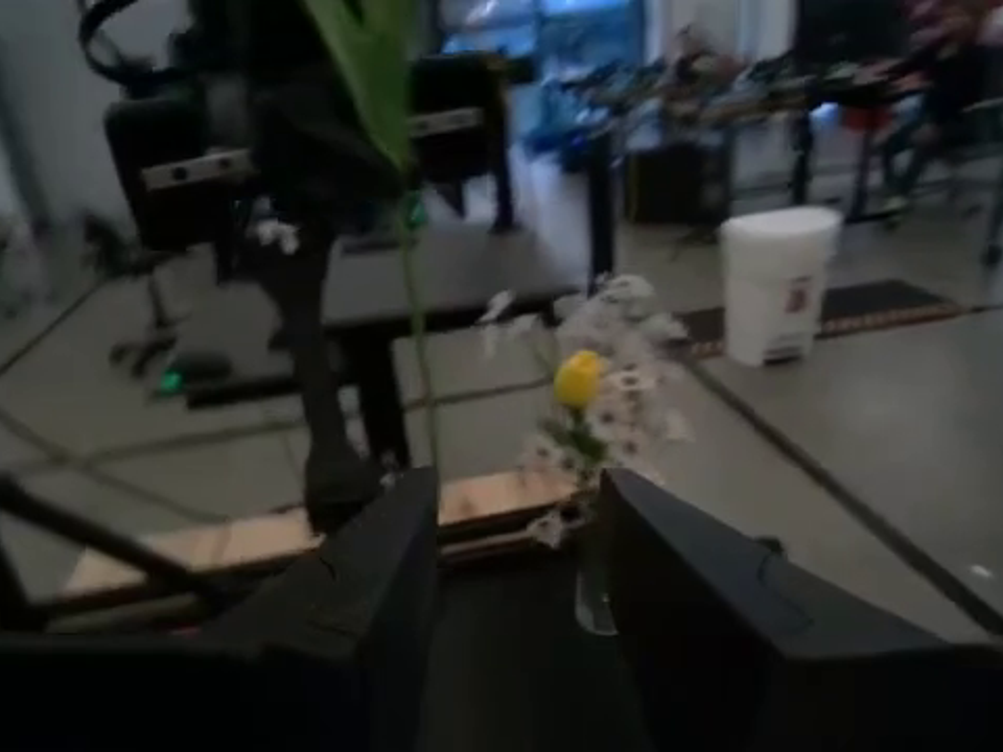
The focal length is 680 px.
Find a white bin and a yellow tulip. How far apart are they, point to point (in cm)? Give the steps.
White bin: at (780, 243), depth ≈ 266.5 cm
Yellow tulip: at (581, 368), depth ≈ 49.8 cm
Difference in the image plane ≈ 129.1 cm
Depth difference = 266.5 - 49.8 = 216.7 cm
Distance = sqrt(difference in the image plane^2 + depth difference^2) = sqrt(129.1^2 + 216.7^2) = 252.2 cm
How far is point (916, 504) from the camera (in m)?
2.035
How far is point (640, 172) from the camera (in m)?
4.899
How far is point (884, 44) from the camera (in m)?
3.928
